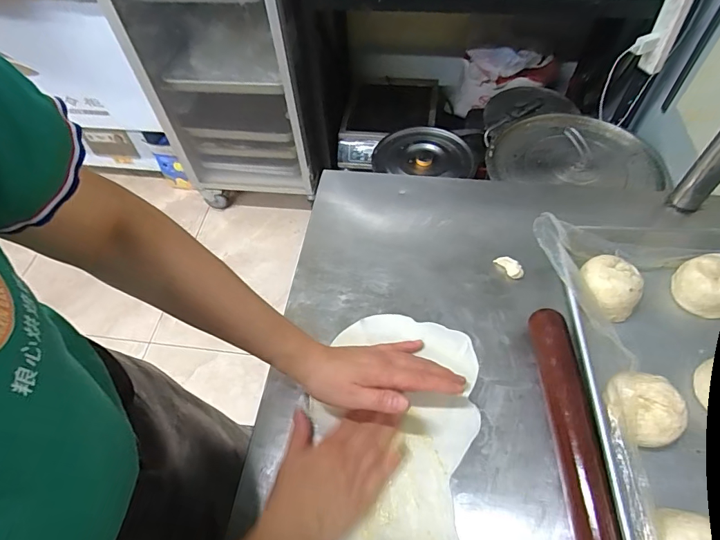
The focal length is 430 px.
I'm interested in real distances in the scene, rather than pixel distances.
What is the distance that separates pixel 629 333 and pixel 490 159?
82.0 centimetres

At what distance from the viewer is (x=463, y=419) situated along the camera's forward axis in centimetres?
44.8

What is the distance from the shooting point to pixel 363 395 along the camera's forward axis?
1.310 feet

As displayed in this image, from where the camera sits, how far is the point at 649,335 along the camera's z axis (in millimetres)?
495

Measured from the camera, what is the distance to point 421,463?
426 millimetres

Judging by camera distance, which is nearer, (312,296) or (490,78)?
(312,296)

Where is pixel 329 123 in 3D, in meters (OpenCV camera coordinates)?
(-0.113, -0.551, 1.608)

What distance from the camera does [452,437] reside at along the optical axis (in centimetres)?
43.8

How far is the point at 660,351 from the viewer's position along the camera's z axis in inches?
18.88

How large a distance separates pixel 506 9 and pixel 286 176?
0.878 meters

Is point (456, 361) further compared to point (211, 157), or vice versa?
point (211, 157)

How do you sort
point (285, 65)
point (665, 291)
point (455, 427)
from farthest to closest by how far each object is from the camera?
point (285, 65), point (665, 291), point (455, 427)

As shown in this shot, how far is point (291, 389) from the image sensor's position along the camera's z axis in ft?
1.560

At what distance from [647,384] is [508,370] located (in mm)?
128

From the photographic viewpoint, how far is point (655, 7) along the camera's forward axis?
977 millimetres

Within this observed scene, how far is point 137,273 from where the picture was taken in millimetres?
364

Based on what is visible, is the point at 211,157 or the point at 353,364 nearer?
the point at 353,364

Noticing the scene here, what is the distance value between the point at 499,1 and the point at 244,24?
726 mm

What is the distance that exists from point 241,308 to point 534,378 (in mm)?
322

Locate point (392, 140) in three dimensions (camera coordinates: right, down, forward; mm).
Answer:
(104, -417, 1379)

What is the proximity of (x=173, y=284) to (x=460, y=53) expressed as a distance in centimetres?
163.6

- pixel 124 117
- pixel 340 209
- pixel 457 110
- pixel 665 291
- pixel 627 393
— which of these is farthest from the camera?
pixel 457 110

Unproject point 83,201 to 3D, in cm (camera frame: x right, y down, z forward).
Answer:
(-20.8, -5.1, 32.1)
